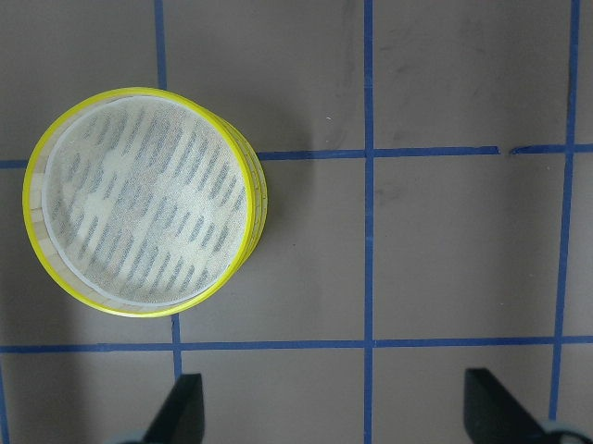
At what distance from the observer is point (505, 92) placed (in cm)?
49.5

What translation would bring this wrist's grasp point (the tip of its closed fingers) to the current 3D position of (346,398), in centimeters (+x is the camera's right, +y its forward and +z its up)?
(4.6, 39.1, -17.1)

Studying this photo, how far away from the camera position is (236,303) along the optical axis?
0.536 m

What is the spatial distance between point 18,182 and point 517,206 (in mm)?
606

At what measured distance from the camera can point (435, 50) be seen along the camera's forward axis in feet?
1.610

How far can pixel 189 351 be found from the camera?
546 millimetres

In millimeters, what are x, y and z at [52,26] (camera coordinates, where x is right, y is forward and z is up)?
(-290, 494, 225)

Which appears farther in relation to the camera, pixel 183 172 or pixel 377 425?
pixel 377 425

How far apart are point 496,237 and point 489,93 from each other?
17.0 cm

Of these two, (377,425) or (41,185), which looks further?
(377,425)

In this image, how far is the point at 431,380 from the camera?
54.5 cm

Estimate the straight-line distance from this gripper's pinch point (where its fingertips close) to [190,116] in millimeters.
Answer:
328

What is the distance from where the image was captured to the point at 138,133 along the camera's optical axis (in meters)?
0.424

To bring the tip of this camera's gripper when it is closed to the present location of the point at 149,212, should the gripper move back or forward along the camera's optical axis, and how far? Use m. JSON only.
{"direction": "forward", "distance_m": 0.275}

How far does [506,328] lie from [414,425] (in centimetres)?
17.2

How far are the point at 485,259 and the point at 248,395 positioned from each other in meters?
0.344

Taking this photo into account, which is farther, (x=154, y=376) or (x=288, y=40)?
(x=154, y=376)

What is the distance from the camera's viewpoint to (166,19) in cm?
49.1

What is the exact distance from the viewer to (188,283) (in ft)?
1.450

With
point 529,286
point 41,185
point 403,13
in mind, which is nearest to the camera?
point 41,185

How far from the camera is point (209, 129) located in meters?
0.421

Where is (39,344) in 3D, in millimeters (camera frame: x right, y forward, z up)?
(-338, 548, -162)

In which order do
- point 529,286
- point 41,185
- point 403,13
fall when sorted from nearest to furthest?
point 41,185 → point 403,13 → point 529,286

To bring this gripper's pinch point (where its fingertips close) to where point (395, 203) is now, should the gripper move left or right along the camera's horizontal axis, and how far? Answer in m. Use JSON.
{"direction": "right", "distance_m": 0.101}

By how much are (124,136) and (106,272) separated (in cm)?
14.1

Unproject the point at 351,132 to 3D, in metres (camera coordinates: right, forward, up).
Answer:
(0.058, 0.505, 0.102)

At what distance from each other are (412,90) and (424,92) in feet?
0.047
